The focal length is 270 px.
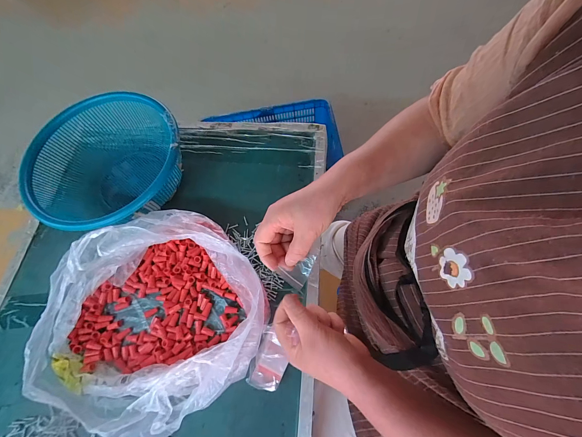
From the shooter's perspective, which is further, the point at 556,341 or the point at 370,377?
the point at 370,377

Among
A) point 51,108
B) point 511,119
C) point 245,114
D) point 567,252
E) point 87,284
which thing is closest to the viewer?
point 567,252

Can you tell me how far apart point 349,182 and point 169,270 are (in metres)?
0.365

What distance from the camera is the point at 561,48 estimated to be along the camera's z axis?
0.184 metres

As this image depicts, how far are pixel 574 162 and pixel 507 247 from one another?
0.214ft

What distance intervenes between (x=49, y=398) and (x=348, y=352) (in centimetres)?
42.9

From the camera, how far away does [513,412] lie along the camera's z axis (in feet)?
0.589

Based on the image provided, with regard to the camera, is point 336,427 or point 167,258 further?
point 167,258

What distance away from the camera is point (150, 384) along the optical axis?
37.3 cm

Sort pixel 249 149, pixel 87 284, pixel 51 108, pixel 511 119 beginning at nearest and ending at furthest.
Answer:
1. pixel 511 119
2. pixel 87 284
3. pixel 249 149
4. pixel 51 108

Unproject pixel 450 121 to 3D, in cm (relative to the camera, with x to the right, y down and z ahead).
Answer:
(18.2, -11.1, 30.7)

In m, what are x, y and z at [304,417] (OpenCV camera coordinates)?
(0.021, 0.303, 0.404)

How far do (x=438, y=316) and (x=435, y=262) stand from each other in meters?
0.046

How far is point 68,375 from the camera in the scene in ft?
1.363

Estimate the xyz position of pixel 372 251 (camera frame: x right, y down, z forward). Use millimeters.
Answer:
(116, 47, 384)

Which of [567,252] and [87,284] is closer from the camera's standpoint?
[567,252]

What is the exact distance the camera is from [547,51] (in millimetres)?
192

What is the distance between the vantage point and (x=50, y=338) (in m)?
0.425

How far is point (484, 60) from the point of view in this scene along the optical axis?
259 millimetres

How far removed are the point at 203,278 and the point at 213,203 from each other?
0.526 ft

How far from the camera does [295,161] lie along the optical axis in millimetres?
576

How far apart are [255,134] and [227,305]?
37.5cm

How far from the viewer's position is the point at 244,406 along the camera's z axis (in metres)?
0.412
